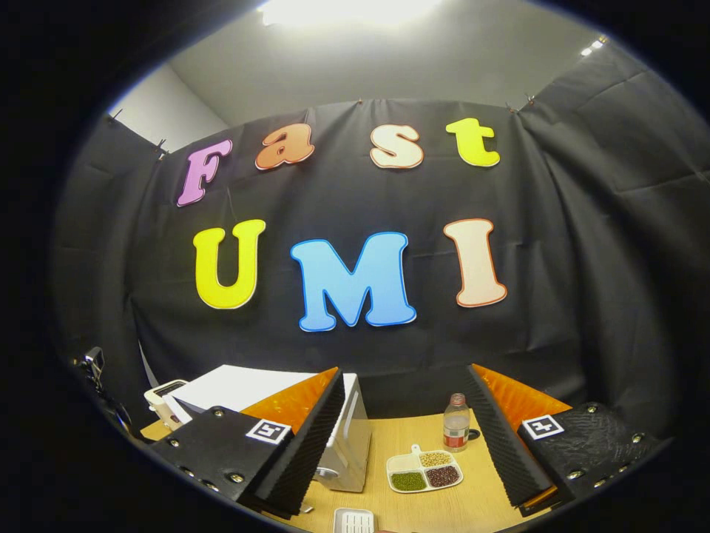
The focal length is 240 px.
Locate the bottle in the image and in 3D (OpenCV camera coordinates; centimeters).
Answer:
(455, 423), at (19.0, 37.6, 35.5)

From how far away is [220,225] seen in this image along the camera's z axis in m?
0.72

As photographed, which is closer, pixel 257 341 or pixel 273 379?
pixel 273 379

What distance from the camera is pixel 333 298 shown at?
682mm

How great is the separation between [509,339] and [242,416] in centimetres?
75.1

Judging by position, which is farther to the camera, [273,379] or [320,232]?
[320,232]

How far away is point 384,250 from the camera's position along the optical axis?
0.68m

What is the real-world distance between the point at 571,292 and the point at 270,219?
1.01 m

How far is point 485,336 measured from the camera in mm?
603

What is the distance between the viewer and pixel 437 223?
0.68 metres

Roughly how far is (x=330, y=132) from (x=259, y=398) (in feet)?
3.03

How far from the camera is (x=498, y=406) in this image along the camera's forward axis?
7.7 cm

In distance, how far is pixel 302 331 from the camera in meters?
0.68

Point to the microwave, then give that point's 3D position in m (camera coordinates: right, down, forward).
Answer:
(351, 445), at (-0.029, 0.370, 0.317)

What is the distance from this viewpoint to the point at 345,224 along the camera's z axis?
27.47 inches

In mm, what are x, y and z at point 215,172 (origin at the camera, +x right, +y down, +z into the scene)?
(-586, -422, 758)

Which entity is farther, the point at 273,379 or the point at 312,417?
the point at 273,379

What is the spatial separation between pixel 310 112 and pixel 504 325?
1.14 m

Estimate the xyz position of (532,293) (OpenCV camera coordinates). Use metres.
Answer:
(0.549, 0.096, 0.585)

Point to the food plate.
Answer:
(424, 470)
